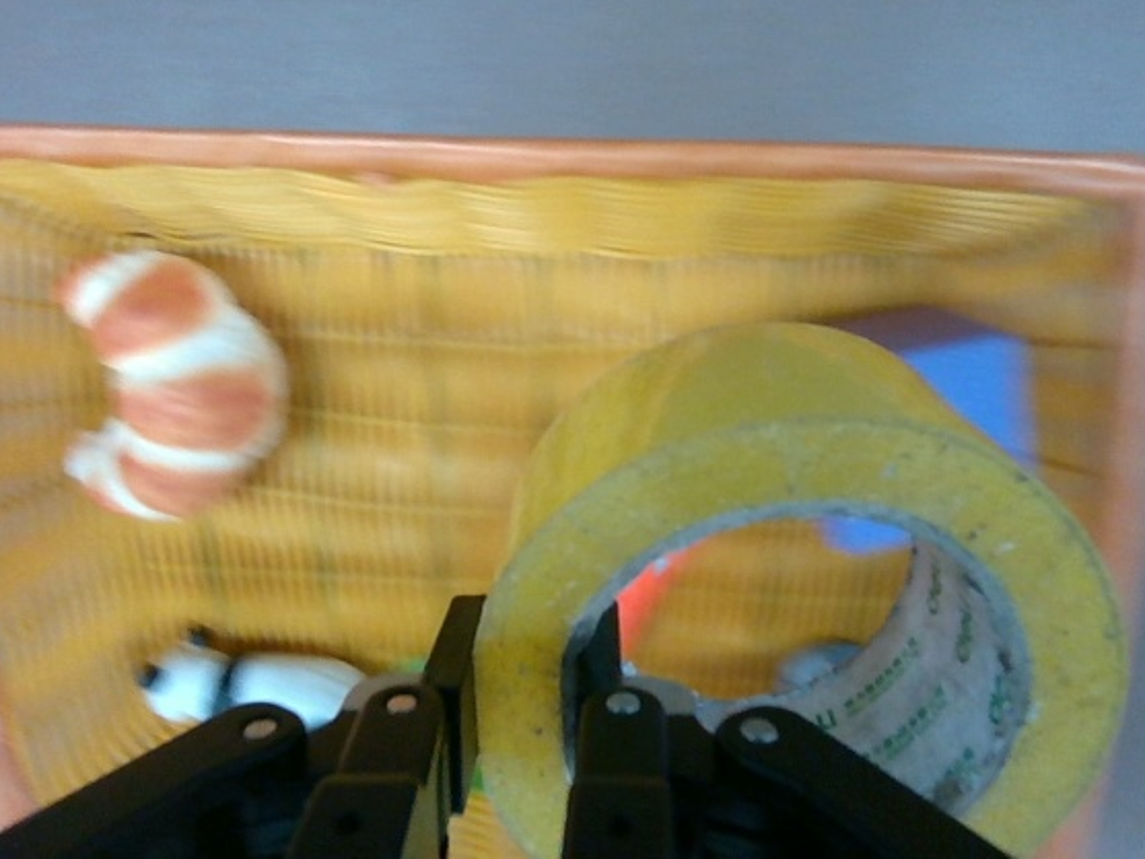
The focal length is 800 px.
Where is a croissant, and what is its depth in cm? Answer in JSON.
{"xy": [196, 384], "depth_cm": 26.2}
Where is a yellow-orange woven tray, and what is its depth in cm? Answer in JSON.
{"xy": [443, 287], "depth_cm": 30.1}
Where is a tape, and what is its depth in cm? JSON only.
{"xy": [983, 695], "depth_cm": 14.5}
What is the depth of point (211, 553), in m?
0.329
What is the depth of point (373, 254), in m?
0.299
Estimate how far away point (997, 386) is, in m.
0.238
